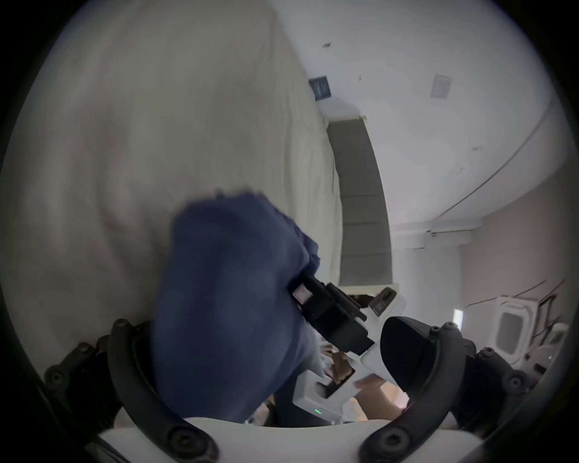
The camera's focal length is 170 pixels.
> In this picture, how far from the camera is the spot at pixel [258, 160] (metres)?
The depth is 0.168m.
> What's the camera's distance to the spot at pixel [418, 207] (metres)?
Close to 2.711m.
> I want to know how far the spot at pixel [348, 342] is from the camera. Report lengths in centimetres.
Roughly 16.5cm from the viewpoint.
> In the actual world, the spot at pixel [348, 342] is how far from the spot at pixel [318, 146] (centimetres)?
About 57.5cm.
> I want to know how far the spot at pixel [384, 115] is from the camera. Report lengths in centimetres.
Estimated at 100.0cm.
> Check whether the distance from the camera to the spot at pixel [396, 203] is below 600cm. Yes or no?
yes
